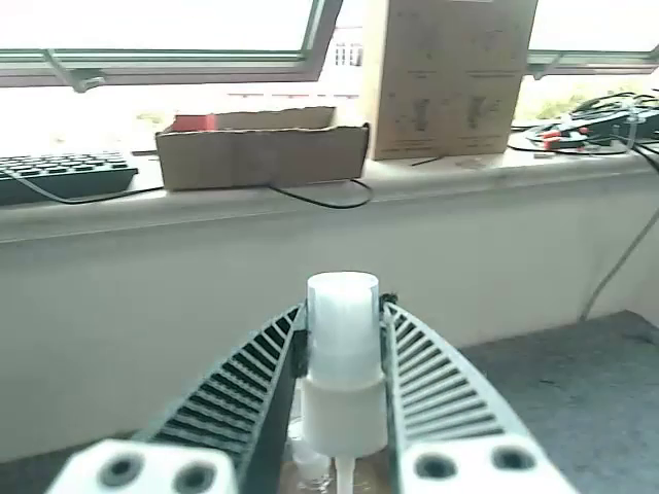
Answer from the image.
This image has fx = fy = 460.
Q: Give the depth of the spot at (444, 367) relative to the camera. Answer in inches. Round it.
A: It's about 4 in away.
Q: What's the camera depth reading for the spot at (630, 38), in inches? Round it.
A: The depth is 46 in.
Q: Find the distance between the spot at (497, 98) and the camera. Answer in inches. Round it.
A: I'd say 22 in.
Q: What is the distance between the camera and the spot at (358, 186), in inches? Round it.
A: About 18 in from the camera.
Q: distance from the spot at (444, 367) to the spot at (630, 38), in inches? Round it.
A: Just about 55 in.
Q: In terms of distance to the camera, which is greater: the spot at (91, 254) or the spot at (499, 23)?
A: That would be the spot at (499, 23).
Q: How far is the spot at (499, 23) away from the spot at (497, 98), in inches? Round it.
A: Just about 3 in.
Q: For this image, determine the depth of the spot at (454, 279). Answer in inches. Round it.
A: 24 in, roughly.
